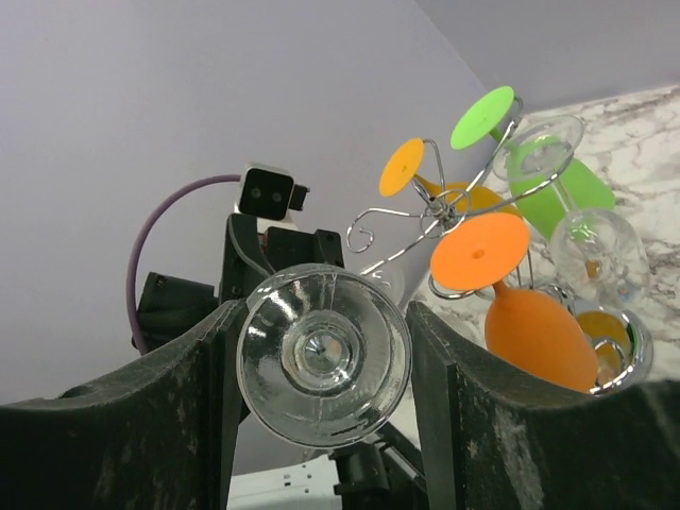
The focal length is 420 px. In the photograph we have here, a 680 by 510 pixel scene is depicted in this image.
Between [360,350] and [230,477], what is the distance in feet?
0.170

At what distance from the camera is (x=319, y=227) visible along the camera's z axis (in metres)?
0.801

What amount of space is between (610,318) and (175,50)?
0.740 meters

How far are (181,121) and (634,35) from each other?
2.386ft

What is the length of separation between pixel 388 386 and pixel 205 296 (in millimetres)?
270

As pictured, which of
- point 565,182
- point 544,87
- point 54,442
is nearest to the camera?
point 54,442

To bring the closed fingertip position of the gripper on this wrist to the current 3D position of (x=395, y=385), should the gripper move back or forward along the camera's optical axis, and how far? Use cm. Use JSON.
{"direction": "back", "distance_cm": 2.0}

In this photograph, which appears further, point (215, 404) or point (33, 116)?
point (33, 116)

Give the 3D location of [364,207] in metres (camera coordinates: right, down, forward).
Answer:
(0.044, -0.101, 0.840)

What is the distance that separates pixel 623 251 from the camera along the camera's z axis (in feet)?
1.067

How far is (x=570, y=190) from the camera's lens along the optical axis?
42.1 cm

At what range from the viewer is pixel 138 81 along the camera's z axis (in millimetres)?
632

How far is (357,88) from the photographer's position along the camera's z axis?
795 millimetres

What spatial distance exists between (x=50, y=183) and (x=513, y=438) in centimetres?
72.2

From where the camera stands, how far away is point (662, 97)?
0.674 metres

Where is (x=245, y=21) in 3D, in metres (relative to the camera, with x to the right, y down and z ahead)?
(-0.162, -0.394, 0.687)

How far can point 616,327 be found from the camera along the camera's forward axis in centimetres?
52.1

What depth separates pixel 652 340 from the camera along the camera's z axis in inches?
19.54

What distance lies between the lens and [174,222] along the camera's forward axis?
679mm

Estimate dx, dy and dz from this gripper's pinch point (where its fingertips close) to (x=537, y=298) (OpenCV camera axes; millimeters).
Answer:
(162, 13, 185)

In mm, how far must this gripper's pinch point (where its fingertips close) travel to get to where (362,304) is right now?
20

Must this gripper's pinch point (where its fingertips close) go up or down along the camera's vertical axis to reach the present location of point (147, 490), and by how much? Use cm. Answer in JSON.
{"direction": "down", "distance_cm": 2.0}

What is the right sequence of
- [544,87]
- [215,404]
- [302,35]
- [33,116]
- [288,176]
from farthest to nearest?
[544,87] > [302,35] > [33,116] > [288,176] > [215,404]

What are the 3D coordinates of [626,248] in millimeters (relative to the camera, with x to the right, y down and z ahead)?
(224, -8, 325)

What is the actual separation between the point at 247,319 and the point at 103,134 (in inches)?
24.64

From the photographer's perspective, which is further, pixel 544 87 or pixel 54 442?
pixel 544 87

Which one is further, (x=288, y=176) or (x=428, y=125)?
(x=428, y=125)
